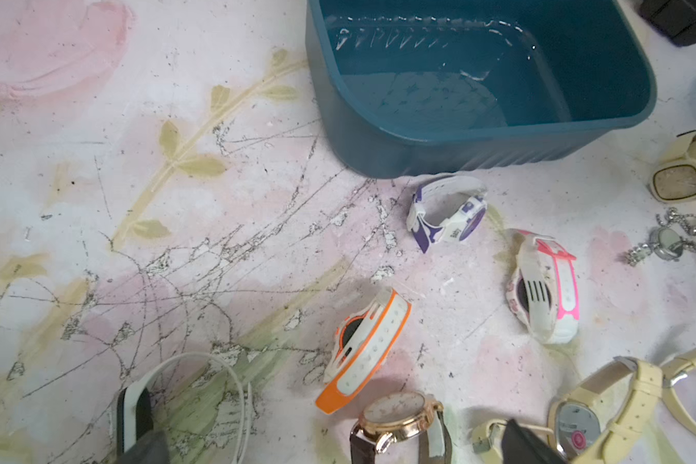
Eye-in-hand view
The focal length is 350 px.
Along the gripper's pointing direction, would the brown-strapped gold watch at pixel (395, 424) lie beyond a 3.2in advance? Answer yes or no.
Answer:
No.
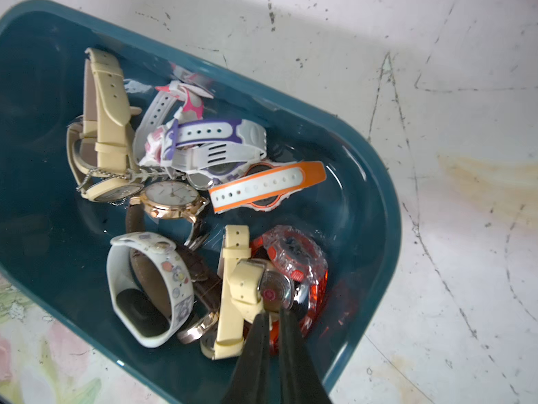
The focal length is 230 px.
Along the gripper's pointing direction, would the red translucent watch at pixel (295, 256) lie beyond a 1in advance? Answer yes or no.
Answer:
Yes.
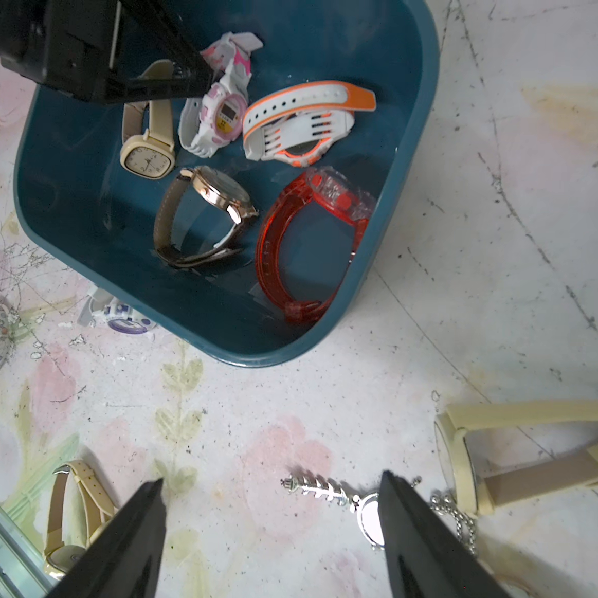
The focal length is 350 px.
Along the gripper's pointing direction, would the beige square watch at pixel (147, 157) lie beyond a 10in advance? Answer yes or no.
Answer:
No.
